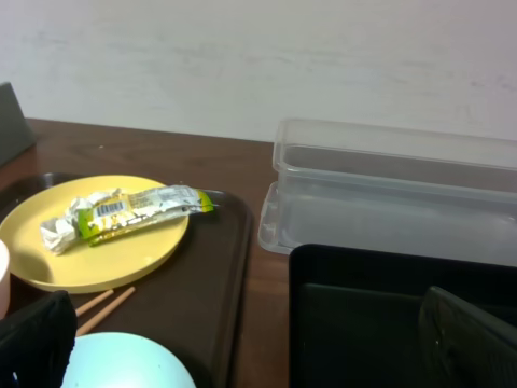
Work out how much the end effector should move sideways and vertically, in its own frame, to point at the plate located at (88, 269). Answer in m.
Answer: 0.143 metres left and 0.131 metres down
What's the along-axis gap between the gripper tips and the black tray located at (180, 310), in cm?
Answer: 15.6 centimetres
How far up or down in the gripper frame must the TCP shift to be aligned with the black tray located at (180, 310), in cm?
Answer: 14.4 centimetres down
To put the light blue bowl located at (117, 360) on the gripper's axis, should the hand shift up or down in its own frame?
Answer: down
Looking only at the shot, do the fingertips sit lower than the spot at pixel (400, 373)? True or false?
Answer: false
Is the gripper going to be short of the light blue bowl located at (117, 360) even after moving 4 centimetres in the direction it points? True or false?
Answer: true
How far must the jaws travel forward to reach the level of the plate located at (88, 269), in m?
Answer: 0.194 metres
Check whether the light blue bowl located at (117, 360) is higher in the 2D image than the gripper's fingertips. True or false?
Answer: false
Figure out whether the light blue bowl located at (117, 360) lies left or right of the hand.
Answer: left
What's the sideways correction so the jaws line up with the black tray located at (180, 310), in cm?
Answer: 5.2 centimetres left
